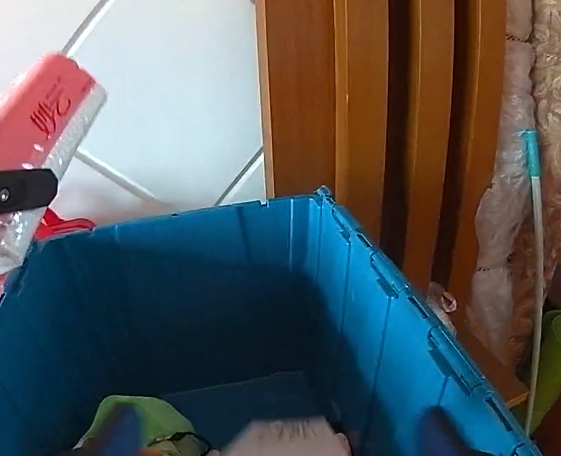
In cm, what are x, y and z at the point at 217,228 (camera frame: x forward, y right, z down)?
(56.1, -8.3, 0.0)

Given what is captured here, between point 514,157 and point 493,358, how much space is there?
49.7 cm

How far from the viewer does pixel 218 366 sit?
2.081ft

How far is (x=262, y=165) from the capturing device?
34.07 inches

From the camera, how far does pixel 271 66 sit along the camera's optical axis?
672mm

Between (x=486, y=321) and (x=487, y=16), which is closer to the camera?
(x=487, y=16)

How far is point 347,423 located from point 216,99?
608mm

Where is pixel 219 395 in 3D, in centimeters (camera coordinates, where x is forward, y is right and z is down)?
(62.7, -9.7, 26.2)

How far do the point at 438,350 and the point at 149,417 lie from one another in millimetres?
344

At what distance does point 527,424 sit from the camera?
1113 millimetres

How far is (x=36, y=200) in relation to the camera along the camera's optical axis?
0.561 feet

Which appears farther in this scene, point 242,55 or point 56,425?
point 242,55

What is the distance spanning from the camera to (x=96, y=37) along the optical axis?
0.66m

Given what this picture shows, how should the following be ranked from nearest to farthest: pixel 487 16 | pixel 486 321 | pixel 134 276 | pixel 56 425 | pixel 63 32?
pixel 56 425 < pixel 134 276 < pixel 63 32 < pixel 487 16 < pixel 486 321

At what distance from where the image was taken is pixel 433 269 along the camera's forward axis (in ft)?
3.17

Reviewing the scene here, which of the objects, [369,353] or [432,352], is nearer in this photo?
[432,352]

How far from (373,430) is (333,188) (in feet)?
1.62

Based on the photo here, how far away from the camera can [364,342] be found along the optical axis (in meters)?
0.42

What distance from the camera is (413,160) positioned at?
785 mm

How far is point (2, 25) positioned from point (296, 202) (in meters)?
0.62

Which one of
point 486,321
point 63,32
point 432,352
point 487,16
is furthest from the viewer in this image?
point 486,321

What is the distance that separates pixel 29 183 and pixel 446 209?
2.856 ft

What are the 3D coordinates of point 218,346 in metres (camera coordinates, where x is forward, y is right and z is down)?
(0.623, -0.094, 0.178)
